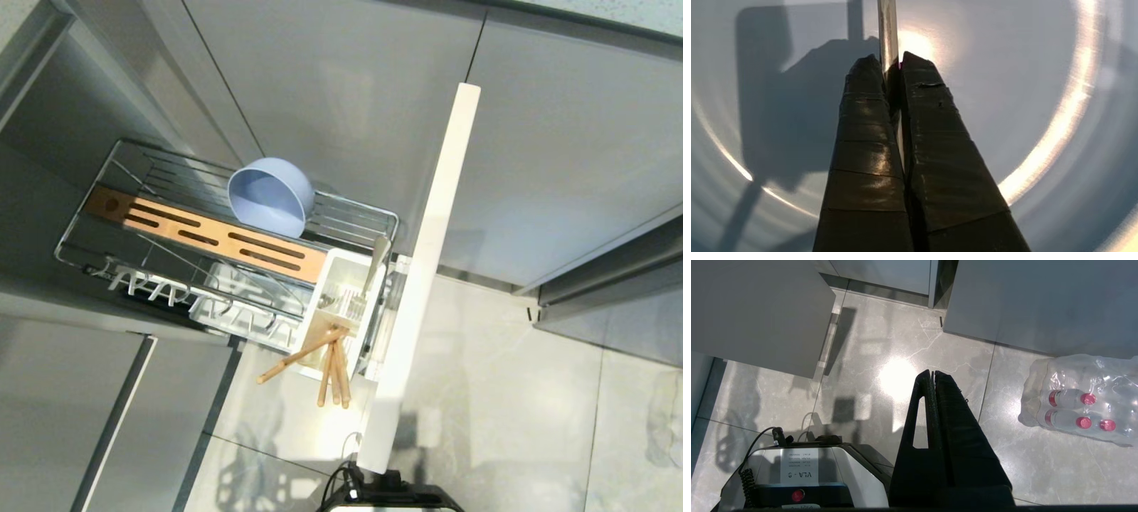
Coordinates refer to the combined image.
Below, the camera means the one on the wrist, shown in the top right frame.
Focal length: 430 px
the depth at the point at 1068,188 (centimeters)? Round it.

17 cm

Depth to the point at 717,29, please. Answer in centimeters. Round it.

13 cm

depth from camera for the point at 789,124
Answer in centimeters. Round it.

14 cm

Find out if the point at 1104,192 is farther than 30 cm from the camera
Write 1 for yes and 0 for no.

0

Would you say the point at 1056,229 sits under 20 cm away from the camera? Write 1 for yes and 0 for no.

1

